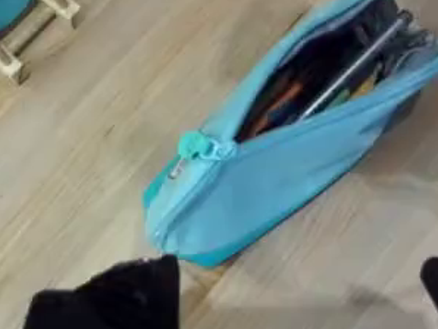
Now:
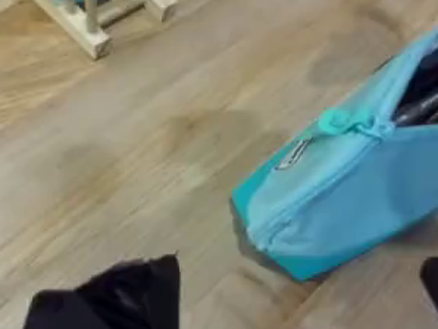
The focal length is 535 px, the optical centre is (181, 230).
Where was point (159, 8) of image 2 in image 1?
[66, 18]
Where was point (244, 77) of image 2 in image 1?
[155, 69]
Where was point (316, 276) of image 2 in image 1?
[225, 261]
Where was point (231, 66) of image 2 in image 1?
[142, 61]
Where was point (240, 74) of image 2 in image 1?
[150, 67]
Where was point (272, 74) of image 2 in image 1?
[182, 59]
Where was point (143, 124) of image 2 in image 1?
[65, 140]
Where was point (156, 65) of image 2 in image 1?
[73, 76]
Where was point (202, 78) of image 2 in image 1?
[115, 80]
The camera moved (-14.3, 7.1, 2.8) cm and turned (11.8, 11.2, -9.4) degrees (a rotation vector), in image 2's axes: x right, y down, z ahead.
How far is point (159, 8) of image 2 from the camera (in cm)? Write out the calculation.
In image 1: (66, 18)
Lens distortion: small
Without the rotation = (66, 18) rotated by (-11.8, -11.2, 9.4) degrees = (-10, 105)
Disparity in x = -10 - 159 = -169 px
Pixels from centre = -10 - 181 = -191 px
Depth = (focal length * move right - pixels from centre * move ahead) / disparity = (535 * (-14.3) - (-191) * 2.8) / (-169) = (-7650.5 - (-534.8)) / (-169) = -7115.7 / (-169) = 42.1 cm
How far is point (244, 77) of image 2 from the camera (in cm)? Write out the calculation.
In image 1: (155, 69)
Lens distortion: small
Without the rotation = (155, 69) rotated by (-11.8, -11.2, 9.4) degrees = (69, 171)
Disparity in x = 69 - 244 = -175 px
Pixels from centre = 69 - 181 = -112 px
Depth = (focal length * move right - pixels from centre * move ahead) / disparity = (535 * (-14.3) - (-112) * 2.8) / (-175) = (-7650.5 - (-313.6)) / (-175) = -7336.9 / (-175) = 41.9 cm
